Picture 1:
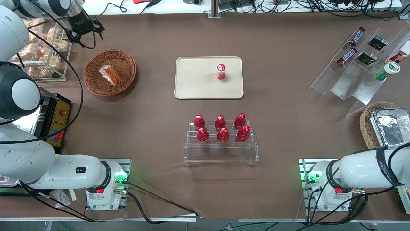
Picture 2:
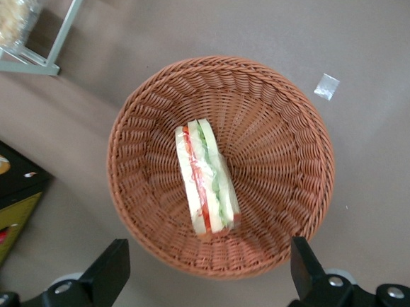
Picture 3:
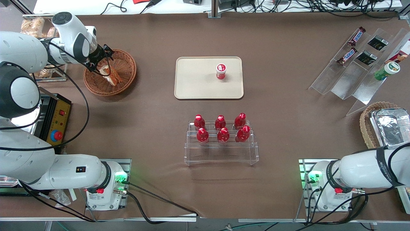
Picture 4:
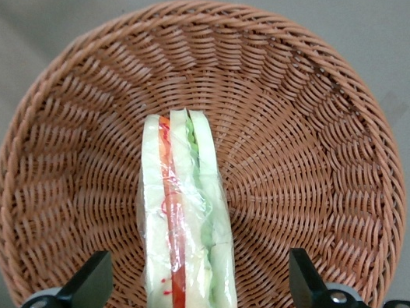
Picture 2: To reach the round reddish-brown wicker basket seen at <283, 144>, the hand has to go right.
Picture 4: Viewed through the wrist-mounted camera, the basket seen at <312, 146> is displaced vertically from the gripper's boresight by 3.2 cm up.
